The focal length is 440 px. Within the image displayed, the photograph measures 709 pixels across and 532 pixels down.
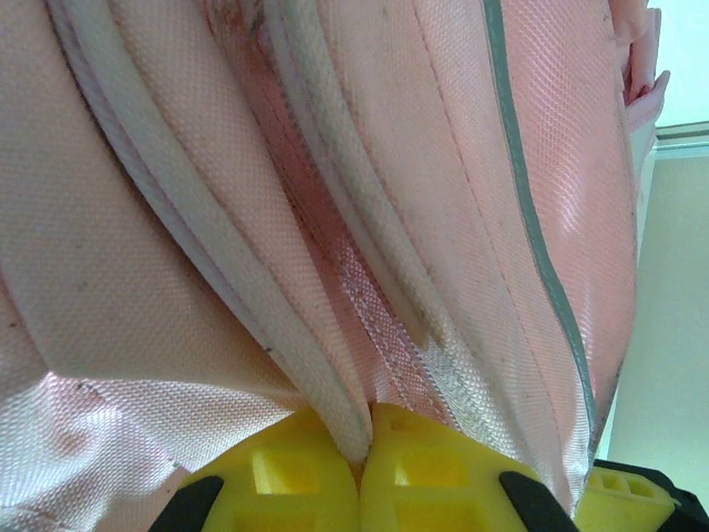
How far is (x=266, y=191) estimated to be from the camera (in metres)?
0.06

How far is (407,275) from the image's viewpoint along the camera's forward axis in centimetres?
7.5

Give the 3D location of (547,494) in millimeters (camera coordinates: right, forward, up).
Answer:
(26, 58, -31)

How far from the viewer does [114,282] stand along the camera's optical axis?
2.55 inches

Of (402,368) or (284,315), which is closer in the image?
(284,315)

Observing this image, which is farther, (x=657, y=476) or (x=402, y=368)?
(x=657, y=476)

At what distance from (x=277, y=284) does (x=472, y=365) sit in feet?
0.14

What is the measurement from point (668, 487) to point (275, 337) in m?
0.22

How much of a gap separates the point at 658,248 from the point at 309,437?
75.2 cm

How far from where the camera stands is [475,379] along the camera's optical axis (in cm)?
8.6

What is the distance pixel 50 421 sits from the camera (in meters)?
0.07

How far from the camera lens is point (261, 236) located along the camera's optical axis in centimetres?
6.2

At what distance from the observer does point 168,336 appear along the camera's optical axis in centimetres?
6.8

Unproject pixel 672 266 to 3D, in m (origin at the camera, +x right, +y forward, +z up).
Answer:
(0.474, 0.643, -0.002)

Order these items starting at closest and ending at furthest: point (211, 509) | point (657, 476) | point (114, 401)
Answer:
point (211, 509), point (114, 401), point (657, 476)

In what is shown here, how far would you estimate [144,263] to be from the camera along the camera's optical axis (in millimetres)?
66

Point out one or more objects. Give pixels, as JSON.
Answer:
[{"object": "bag", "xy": [166, 222]}]

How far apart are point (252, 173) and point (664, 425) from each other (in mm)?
756
